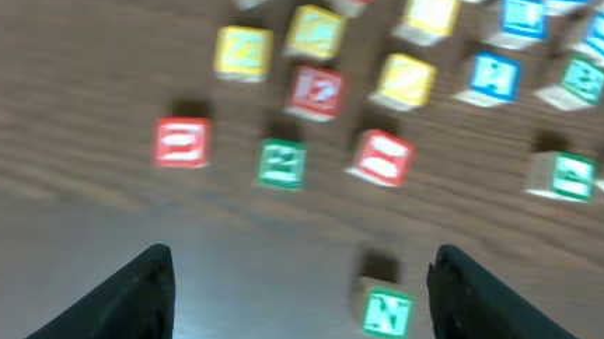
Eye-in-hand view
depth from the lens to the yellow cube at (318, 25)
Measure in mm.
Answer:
I'd estimate 310 millimeters.
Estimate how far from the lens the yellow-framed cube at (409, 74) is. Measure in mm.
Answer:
Approximately 313 millimeters.
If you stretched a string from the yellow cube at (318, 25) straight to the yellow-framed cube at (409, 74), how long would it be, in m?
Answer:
Around 0.071 meters, point to point.
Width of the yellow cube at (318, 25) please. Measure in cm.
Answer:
3.5 centimeters
